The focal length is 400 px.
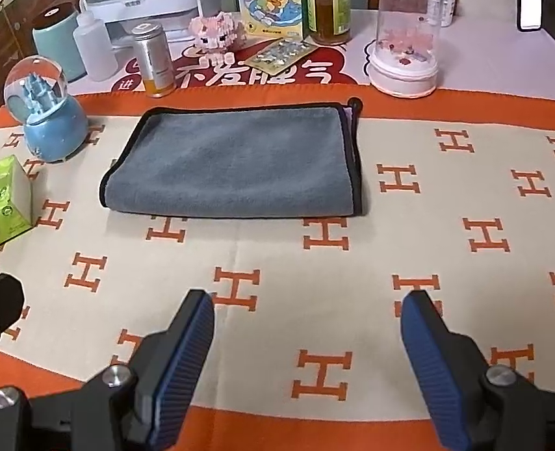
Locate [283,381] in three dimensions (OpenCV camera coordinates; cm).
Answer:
(0.4, 13.3, 32.2)

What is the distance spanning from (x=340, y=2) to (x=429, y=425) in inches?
23.48

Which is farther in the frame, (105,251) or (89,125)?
(89,125)

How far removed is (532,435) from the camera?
61 millimetres

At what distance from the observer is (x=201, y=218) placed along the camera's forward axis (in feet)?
1.42

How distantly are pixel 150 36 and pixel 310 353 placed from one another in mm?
469

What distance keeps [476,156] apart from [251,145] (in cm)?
28.3

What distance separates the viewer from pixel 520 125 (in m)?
0.48

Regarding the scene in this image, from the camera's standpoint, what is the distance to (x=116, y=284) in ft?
1.28

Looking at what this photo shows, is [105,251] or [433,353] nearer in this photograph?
[433,353]

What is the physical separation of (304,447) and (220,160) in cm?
32.4

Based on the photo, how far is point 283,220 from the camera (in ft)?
1.38

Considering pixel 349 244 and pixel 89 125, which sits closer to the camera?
pixel 349 244

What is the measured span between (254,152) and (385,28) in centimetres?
25.1

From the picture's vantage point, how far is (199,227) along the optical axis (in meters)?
0.43

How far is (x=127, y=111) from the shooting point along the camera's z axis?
568 mm

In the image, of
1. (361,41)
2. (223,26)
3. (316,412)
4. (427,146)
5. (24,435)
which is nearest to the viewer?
(24,435)

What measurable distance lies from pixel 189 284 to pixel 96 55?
47.7 cm

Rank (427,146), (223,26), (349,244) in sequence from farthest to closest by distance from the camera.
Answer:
(223,26) > (427,146) > (349,244)

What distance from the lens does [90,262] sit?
16.15 inches

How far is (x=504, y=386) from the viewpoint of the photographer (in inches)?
3.00

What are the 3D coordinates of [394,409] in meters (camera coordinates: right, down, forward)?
(0.094, 0.155, 0.296)

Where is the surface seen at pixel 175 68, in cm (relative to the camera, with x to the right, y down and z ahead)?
(-18.0, -26.7, 63.5)
